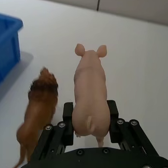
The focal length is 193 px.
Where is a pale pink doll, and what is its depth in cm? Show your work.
Position in the image: (89, 89)
Edges: (74, 94), (107, 95)
Span in the image = √((107 − 74)² + (95 − 94)²) = 33 px
Physical span ≈ 2.8 cm
Depth = focal length × physical span ÷ span in the image = 193 × 2.8 ÷ 33 = 16.4 cm
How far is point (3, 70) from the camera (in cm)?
28.6
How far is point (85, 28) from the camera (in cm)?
43.1
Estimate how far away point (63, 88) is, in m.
0.295
